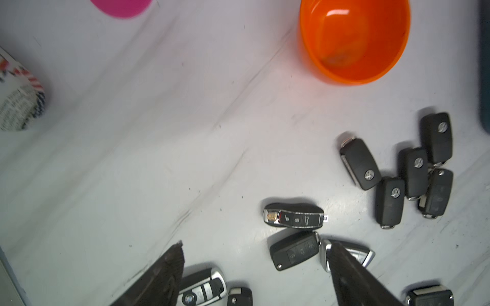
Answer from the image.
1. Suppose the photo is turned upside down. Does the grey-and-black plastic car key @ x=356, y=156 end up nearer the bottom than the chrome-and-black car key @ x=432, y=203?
yes
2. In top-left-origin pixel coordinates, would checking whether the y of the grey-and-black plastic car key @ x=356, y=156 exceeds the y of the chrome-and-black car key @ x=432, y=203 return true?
no
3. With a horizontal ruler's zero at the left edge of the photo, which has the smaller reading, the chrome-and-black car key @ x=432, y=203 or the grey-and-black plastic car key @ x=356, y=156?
the grey-and-black plastic car key
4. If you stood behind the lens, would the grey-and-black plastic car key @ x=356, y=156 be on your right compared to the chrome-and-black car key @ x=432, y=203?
no
